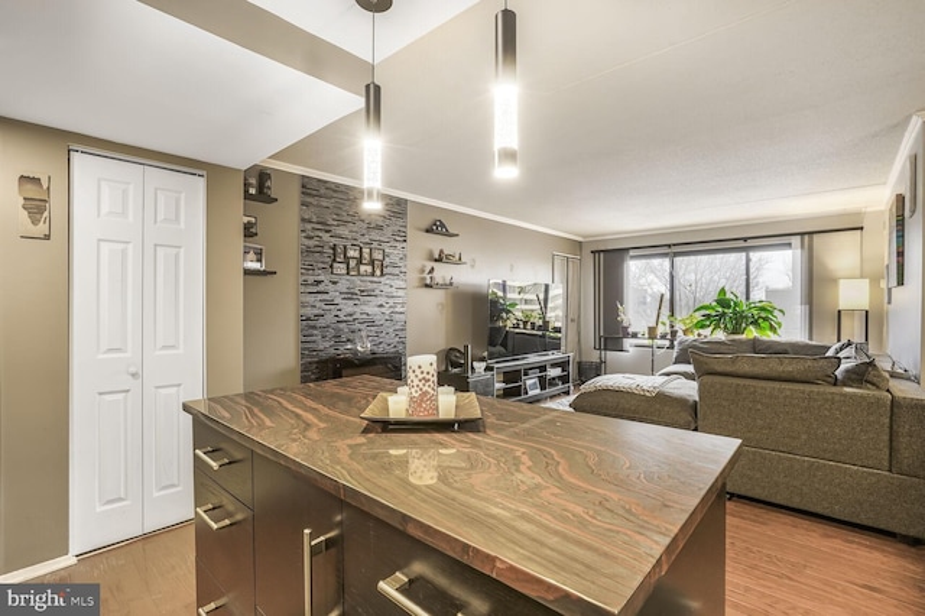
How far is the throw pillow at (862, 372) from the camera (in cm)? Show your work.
Edges: (835, 371), (889, 377)
Real size: about 30.7 cm
Size in the image = sqrt((889 - 835)^2 + (377 - 371)^2) = 54 px
Focal length: about 440 px
Depth = focal length * real size / size in the image = 440 * 30.7 / 54 = 250.1 cm
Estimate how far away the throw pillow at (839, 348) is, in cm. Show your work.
Edges: (824, 354), (853, 342)
Real size: about 25.2 cm
Size in the image = sqrt((853 - 824)^2 + (354 - 342)^2) = 31 px
Depth = focal length * real size / size in the image = 440 * 25.2 / 31 = 357.7 cm
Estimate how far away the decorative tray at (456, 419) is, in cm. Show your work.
Edges: (361, 413), (482, 414)
Real size: about 35.9 cm
Size in the image = sqrt((482 - 361)^2 + (414 - 413)^2) = 121 px
Depth = focal length * real size / size in the image = 440 * 35.9 / 121 = 130.5 cm
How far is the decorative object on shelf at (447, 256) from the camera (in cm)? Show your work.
Edges: (433, 258), (465, 263)
Real size: about 36.4 cm
Size in the image = sqrt((465 - 433)^2 + (263 - 258)^2) = 32 px
Depth = focal length * real size / size in the image = 440 * 36.4 / 32 = 500.5 cm
